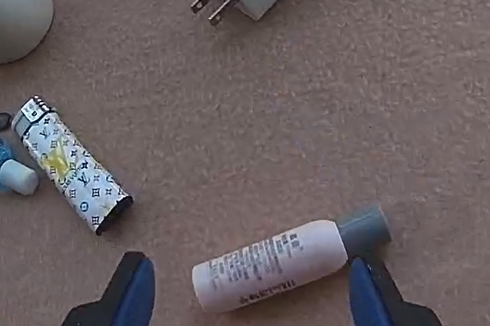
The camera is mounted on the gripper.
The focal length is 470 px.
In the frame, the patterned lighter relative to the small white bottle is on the left.
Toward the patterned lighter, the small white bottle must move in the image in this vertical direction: up.
